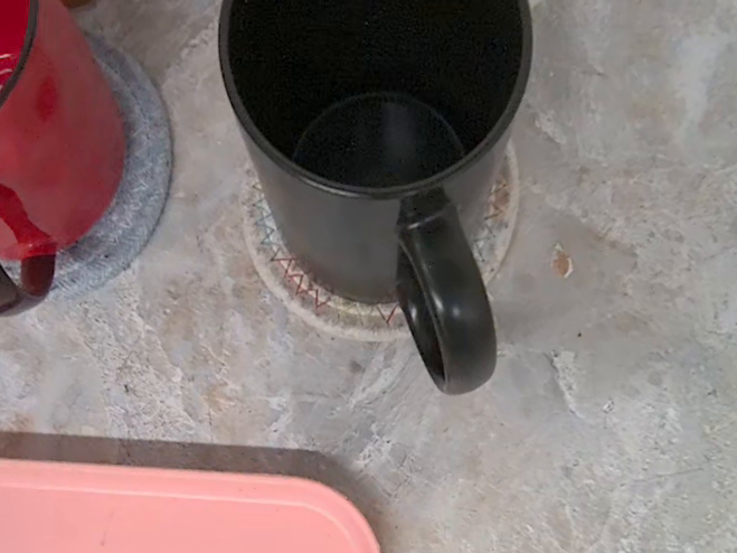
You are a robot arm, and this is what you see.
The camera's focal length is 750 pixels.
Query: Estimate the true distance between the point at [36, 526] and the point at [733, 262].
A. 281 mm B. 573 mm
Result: A. 281 mm
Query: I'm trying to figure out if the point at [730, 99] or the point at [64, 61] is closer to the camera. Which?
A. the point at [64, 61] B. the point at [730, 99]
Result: A. the point at [64, 61]
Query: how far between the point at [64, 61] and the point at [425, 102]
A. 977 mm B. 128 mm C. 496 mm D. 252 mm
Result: B. 128 mm
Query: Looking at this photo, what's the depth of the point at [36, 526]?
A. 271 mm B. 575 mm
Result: A. 271 mm
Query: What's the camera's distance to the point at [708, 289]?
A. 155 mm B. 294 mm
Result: B. 294 mm
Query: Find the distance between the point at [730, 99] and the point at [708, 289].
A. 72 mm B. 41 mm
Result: A. 72 mm
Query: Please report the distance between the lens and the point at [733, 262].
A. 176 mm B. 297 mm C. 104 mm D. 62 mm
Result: B. 297 mm
